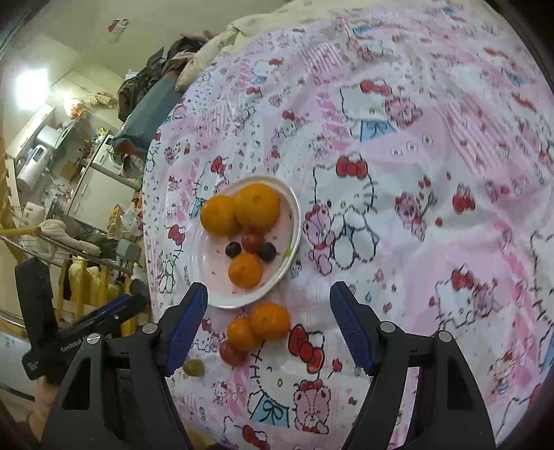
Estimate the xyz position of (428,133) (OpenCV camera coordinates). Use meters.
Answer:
(0.185, -0.112, 0.177)

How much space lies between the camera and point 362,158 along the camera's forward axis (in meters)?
0.23

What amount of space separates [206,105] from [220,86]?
0.09m

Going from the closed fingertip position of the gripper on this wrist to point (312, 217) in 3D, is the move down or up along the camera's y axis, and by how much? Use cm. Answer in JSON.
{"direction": "up", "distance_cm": 5.2}

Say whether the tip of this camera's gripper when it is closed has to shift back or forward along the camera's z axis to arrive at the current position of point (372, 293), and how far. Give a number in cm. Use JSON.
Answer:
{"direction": "forward", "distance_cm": 4.8}

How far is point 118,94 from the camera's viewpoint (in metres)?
0.62

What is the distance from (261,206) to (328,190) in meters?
0.08

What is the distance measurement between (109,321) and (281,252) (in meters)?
0.21

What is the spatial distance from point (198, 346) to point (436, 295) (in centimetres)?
31.5

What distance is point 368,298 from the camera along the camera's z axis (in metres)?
0.18

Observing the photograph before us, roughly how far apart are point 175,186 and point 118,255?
70.02 inches

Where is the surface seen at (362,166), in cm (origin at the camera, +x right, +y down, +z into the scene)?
(10.8, -7.4, 22.3)

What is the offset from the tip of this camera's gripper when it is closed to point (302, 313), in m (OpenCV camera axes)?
(0.036, 0.054, 0.089)

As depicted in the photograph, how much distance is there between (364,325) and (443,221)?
6.65 inches

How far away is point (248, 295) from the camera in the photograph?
246 millimetres

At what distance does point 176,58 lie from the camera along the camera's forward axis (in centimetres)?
63.8

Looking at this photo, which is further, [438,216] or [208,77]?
[208,77]

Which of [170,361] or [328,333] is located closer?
[170,361]

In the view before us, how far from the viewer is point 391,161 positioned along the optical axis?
0.20 m

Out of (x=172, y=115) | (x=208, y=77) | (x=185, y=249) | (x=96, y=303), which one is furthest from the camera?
(x=96, y=303)

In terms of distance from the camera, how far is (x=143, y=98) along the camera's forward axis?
0.54 m

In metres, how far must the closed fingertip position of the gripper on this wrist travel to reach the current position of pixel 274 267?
0.13

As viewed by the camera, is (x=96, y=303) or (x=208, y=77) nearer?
(x=208, y=77)

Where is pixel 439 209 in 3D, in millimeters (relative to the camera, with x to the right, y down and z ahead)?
(176, -22, 167)

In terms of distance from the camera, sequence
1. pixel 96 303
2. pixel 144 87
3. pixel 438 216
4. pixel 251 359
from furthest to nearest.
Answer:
pixel 96 303 > pixel 144 87 > pixel 251 359 > pixel 438 216

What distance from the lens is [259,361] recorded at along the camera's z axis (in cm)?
22.3

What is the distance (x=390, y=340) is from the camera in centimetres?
6.4
